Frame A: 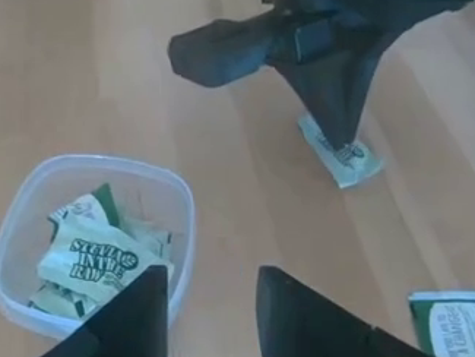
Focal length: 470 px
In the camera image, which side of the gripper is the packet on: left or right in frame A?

Left.

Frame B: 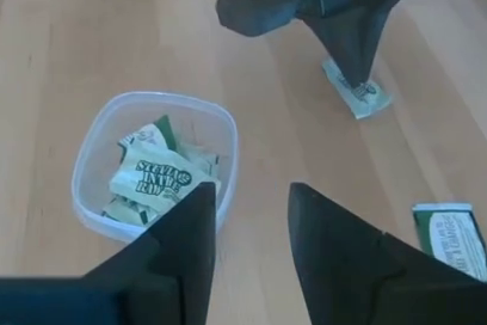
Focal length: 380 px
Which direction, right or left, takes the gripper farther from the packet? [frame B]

Right.

